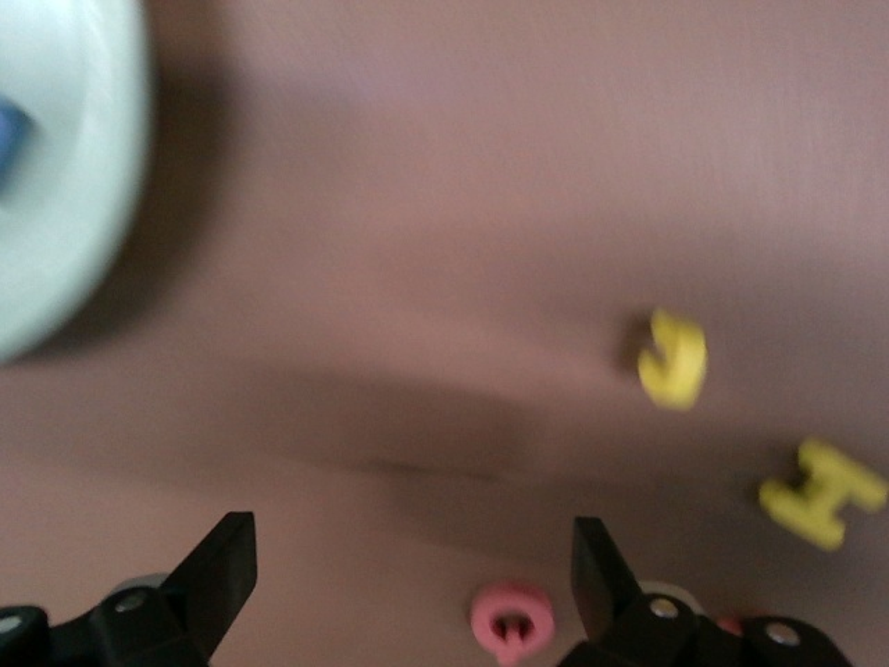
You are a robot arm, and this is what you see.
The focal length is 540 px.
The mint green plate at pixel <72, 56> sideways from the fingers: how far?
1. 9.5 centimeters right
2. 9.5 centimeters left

2. 9.5 centimeters left

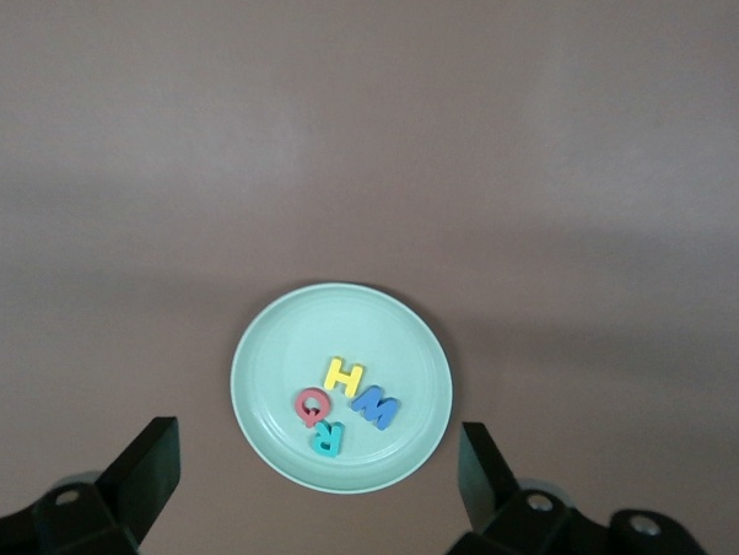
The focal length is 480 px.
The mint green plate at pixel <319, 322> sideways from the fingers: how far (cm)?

1.8 centimeters left

